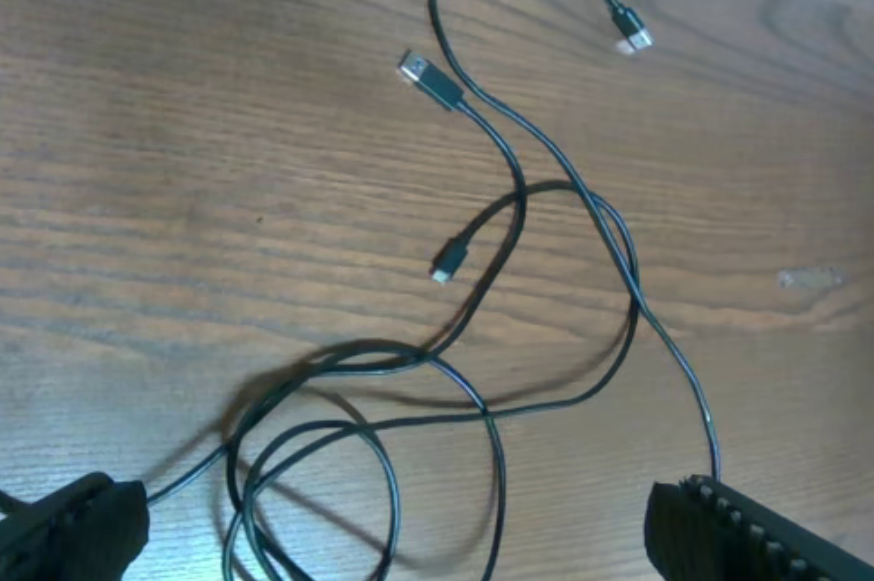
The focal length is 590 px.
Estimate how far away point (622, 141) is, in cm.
41.2
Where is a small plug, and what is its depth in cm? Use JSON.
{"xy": [450, 258], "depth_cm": 35.2}
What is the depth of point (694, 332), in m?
0.440
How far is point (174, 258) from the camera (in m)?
0.295
